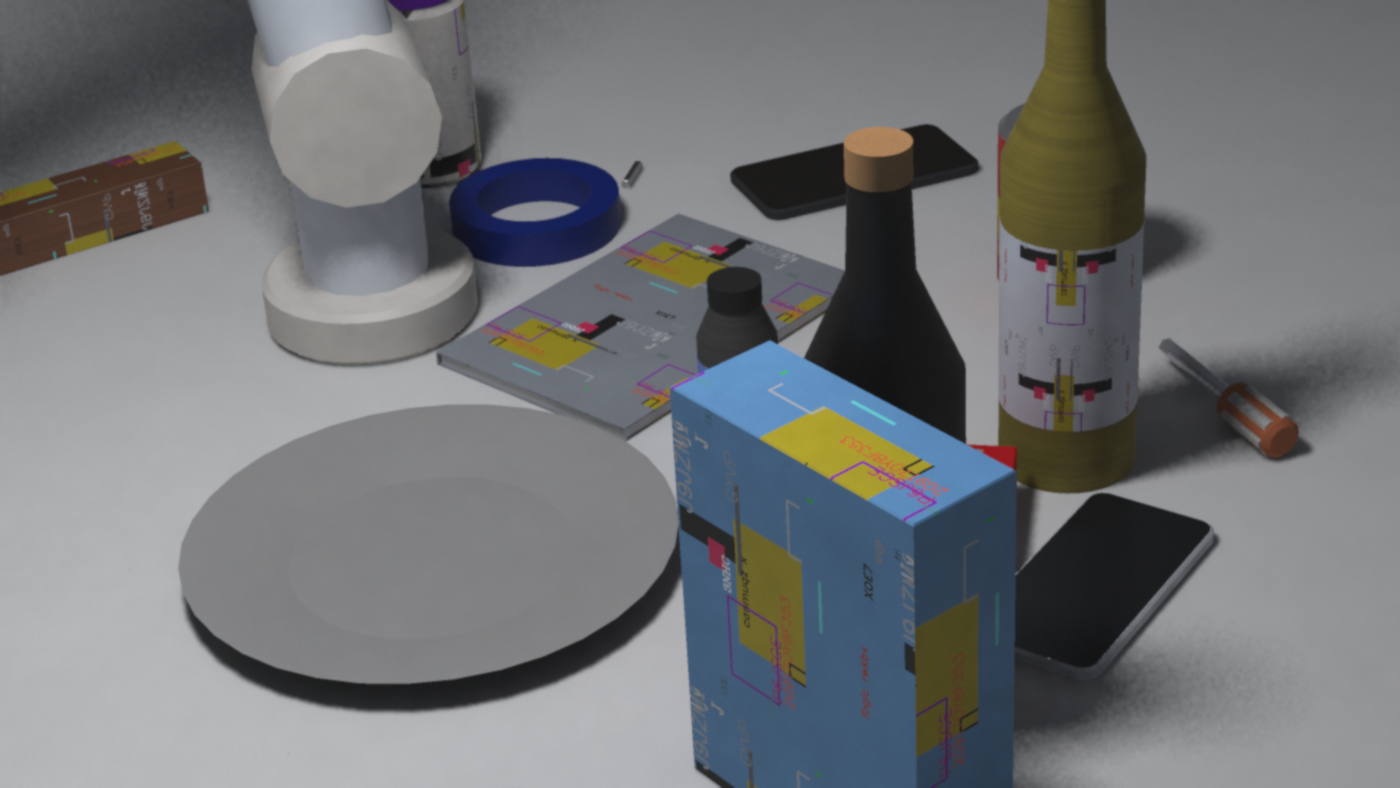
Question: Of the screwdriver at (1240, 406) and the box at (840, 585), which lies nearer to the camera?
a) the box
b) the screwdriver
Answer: a

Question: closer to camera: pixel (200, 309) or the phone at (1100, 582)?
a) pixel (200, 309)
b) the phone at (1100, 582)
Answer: b

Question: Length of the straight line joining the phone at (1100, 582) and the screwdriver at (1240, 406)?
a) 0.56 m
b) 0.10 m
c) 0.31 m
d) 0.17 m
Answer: d

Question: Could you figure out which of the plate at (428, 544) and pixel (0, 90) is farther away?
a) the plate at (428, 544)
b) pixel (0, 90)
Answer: b

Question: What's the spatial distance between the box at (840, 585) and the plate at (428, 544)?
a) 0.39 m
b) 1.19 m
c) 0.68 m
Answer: a

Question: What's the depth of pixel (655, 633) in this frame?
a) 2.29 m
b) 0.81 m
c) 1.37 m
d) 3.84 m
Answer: c

